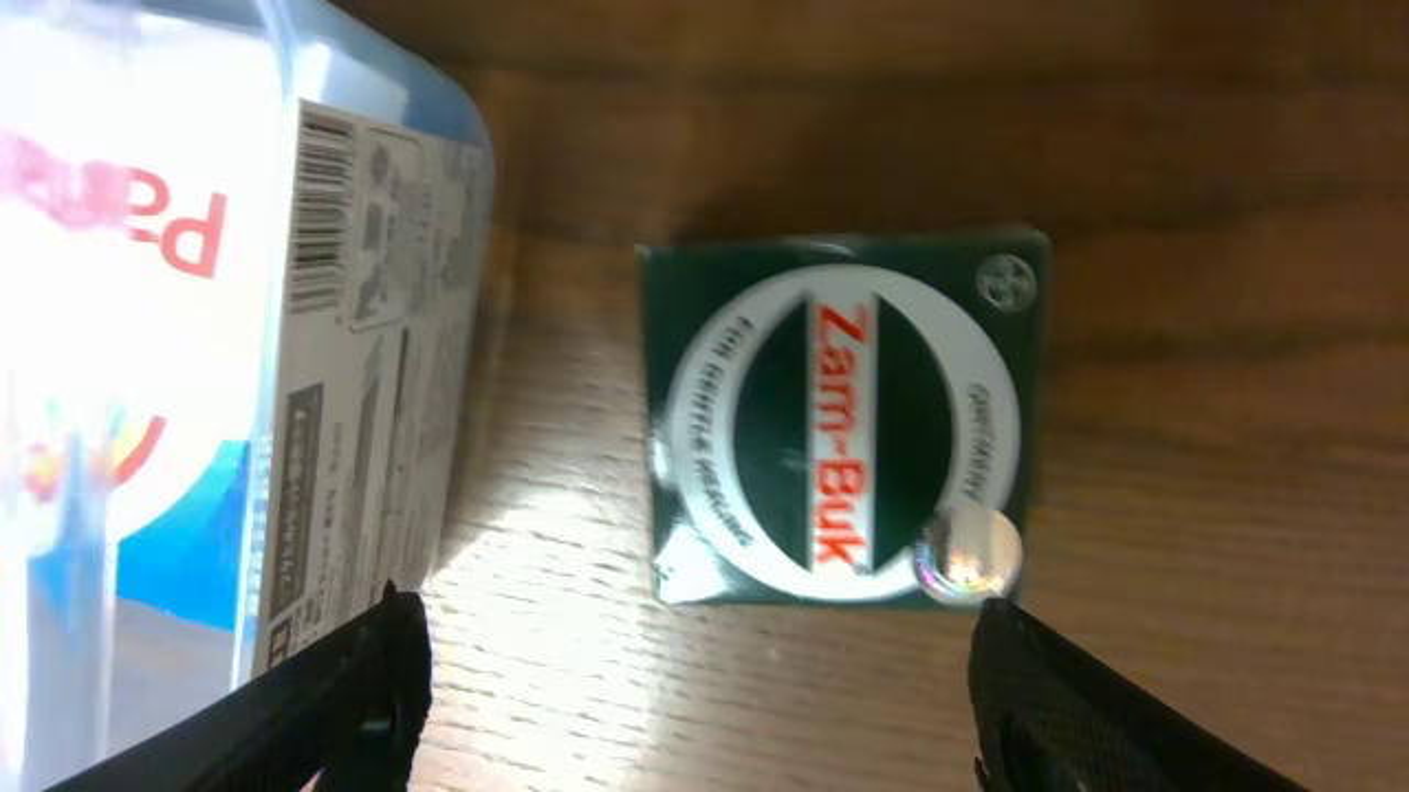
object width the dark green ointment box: 6.1 centimeters
